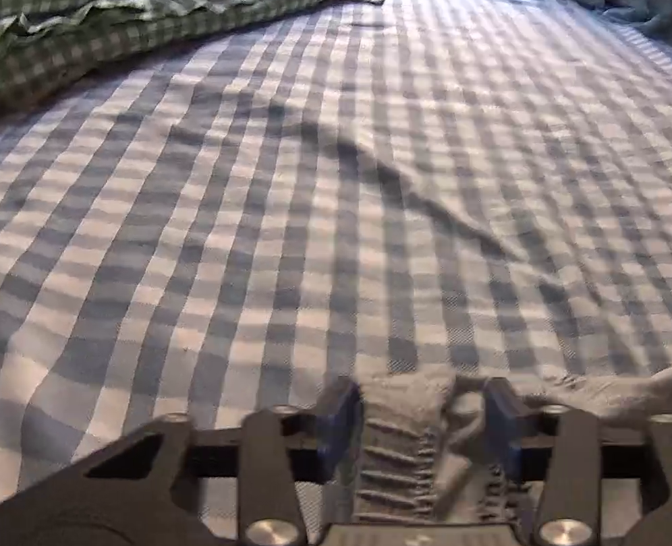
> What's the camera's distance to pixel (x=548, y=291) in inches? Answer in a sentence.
In camera coordinates, pixel (x=548, y=291) has a depth of 10.5 in.
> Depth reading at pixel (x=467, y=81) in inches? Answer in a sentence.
In this image, the depth of pixel (x=467, y=81) is roughly 18.9 in.
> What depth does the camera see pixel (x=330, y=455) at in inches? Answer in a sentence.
The z-distance from the camera to pixel (x=330, y=455) is 3.6 in.
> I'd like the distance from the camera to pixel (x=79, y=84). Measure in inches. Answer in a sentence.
Looking through the camera, pixel (x=79, y=84) is about 17.8 in away.
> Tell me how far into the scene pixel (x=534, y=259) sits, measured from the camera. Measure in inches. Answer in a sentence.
Measured from the camera, pixel (x=534, y=259) is 11.3 in away.
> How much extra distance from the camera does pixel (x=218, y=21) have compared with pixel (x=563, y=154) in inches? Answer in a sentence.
Seen from the camera, pixel (x=218, y=21) lies further off than pixel (x=563, y=154) by about 5.7 in.
